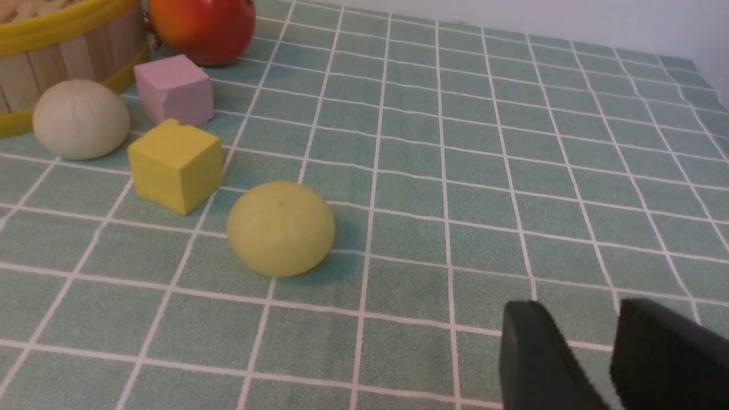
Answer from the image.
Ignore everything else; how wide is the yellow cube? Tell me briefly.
The physical width of the yellow cube comes out to 5.4 cm.

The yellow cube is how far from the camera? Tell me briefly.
Seen from the camera, the yellow cube lies at a depth of 28.0 cm.

